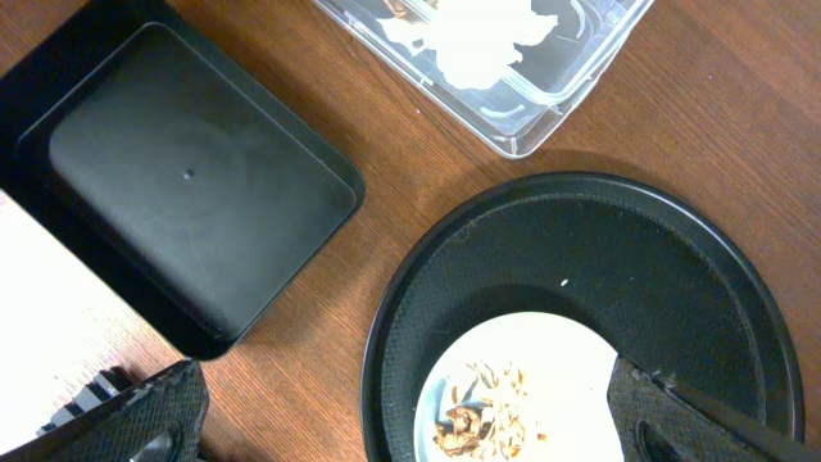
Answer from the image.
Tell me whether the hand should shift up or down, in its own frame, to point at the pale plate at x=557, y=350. down
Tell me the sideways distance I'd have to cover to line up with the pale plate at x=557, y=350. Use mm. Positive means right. 122
